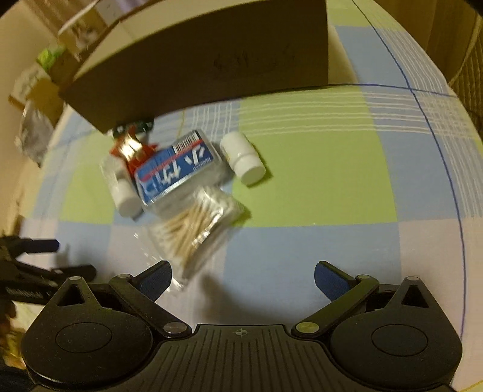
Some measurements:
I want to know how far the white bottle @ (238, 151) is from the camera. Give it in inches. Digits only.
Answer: 7.5
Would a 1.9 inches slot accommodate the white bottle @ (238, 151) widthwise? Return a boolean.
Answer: True
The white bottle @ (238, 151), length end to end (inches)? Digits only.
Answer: 2.1
